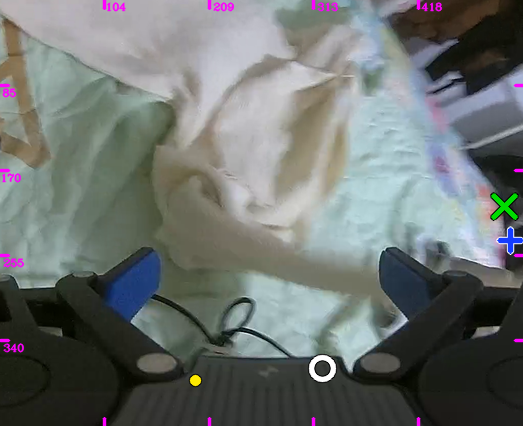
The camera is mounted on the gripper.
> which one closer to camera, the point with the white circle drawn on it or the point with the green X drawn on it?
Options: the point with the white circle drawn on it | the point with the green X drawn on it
the point with the white circle drawn on it
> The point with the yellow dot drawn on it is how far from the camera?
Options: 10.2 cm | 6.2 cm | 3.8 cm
6.2 cm
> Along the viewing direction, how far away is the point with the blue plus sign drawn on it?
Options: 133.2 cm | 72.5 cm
133.2 cm
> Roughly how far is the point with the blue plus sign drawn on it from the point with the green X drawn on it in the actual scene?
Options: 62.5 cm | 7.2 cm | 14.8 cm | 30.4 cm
14.8 cm
